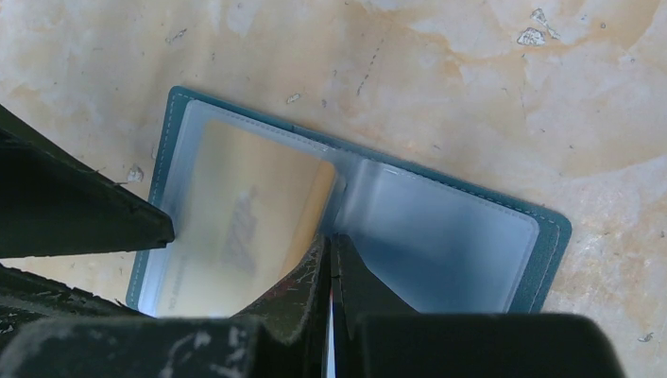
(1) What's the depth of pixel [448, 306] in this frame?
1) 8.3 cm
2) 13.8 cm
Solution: 2
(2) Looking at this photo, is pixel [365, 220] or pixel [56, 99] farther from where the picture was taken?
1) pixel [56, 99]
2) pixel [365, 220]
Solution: 1
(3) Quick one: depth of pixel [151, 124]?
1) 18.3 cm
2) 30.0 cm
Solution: 1
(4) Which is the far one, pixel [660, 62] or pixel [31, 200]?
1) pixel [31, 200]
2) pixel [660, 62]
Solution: 1
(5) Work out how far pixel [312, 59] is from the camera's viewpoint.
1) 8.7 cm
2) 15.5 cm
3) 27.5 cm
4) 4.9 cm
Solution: 2
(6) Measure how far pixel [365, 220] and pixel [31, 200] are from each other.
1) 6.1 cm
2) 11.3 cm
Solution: 2
